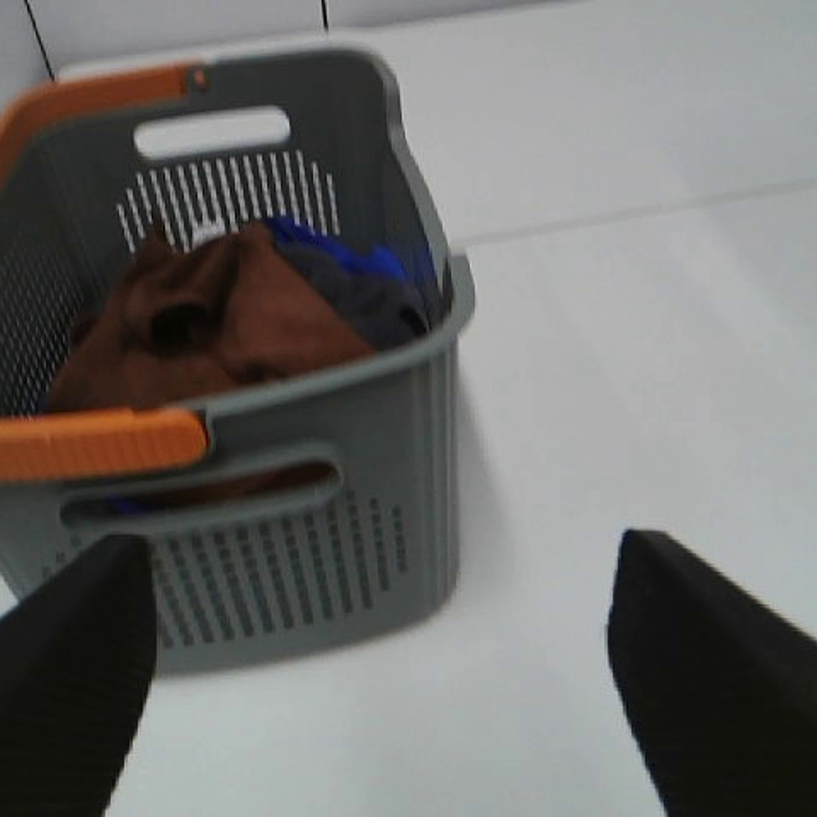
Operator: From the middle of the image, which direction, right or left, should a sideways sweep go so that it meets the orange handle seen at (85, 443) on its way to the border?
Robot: left
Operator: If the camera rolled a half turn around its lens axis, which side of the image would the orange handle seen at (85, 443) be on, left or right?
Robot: right
